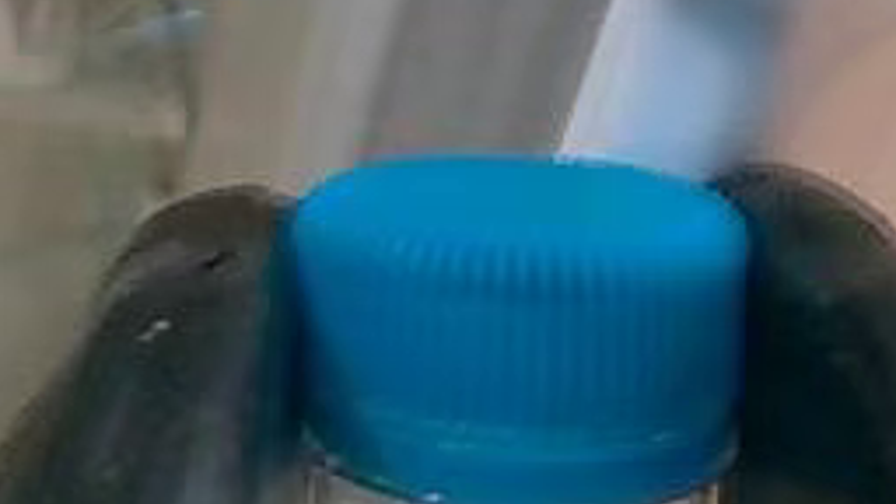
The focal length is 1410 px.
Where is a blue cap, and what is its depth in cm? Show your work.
Pixel: (523, 316)
Endpoints: (308, 325), (741, 347)
Apparent span = sqrt((741 - 308)^2 + (347 - 325)^2) = 434 px
Real span ≈ 2.7 cm
Distance from the camera = focal length * real span / apparent span = 1410 * 2.7 / 434 = 8.8 cm
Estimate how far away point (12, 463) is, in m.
0.07
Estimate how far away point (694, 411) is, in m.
0.09
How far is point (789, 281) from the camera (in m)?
0.08
